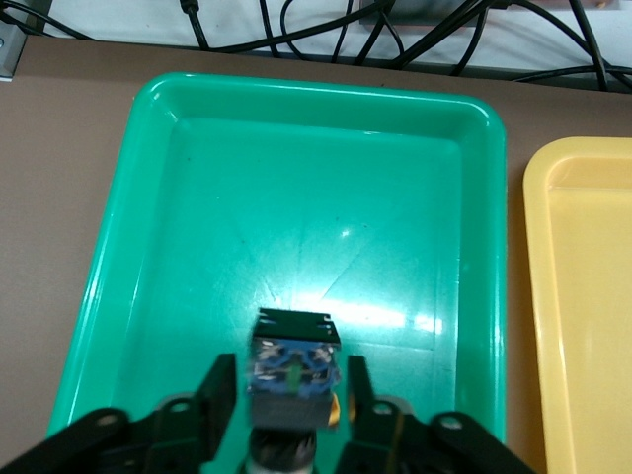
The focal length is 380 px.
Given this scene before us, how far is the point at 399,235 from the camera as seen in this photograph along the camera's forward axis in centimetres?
25.9

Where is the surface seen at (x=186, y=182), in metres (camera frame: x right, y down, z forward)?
(-0.095, -0.040, 0.273)

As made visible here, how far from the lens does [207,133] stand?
0.282 meters

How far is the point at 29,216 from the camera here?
27.1 cm

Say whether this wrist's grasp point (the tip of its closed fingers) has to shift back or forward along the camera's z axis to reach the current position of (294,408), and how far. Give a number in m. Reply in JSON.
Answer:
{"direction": "back", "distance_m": 0.024}

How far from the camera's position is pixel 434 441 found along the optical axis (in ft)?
0.340

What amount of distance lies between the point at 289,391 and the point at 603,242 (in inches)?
9.33

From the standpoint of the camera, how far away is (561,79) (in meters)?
0.298

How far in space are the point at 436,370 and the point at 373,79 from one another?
214mm

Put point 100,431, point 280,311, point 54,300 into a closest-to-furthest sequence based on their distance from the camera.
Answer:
point 100,431
point 280,311
point 54,300

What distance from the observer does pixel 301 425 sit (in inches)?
5.51

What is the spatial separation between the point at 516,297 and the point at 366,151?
0.140 metres

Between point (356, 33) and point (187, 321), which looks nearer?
point (187, 321)

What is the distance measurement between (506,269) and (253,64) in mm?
235

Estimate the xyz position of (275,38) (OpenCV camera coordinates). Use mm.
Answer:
(-34, -157, 298)

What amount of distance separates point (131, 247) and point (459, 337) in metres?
0.221

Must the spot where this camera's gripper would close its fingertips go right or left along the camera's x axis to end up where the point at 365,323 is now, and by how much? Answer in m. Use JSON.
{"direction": "right", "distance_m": 0.041}

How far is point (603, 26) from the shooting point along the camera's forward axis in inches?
11.85

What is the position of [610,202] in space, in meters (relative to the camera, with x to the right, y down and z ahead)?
(0.200, -0.024, 0.260)

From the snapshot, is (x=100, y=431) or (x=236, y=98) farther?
(x=236, y=98)

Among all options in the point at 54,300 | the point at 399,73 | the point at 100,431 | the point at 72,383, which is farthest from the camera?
the point at 399,73

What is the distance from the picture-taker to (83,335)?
0.224 meters

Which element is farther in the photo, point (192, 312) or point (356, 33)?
point (356, 33)

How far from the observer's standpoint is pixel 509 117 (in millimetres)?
279

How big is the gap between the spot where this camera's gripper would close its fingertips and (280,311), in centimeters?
3.0

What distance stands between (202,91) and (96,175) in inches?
3.96

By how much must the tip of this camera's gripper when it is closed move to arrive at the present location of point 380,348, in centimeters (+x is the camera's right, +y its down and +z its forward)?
(5.0, 0.9, 7.7)
